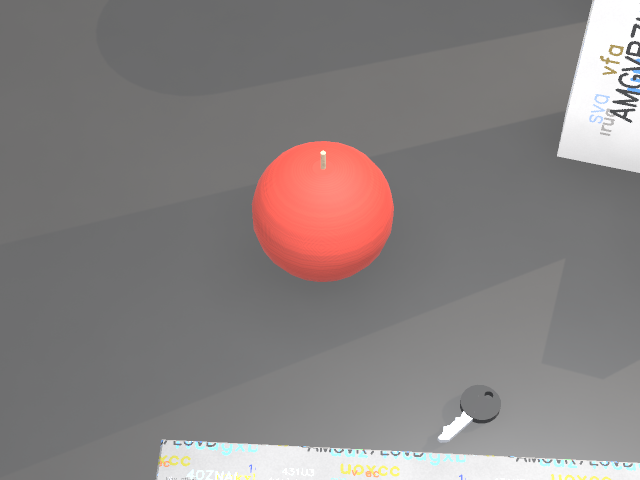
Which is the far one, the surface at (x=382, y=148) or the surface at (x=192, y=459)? surface at (x=382, y=148)
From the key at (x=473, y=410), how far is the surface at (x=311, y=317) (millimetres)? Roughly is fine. 91
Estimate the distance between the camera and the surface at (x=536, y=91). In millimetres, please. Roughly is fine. 659
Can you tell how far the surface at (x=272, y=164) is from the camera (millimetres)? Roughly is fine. 553
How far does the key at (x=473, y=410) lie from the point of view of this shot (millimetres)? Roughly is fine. 526
